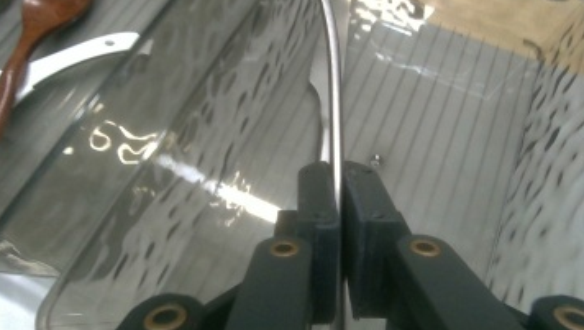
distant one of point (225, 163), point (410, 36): point (410, 36)
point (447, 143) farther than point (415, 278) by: 14.8 cm
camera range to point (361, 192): 8.5 cm
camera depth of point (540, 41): 23.0 cm
